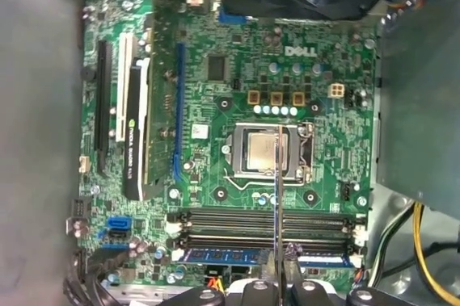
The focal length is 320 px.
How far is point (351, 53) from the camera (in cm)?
26.8
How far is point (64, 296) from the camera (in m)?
0.26
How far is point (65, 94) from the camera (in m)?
0.25
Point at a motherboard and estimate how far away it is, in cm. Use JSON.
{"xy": [198, 91], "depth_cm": 26.8}
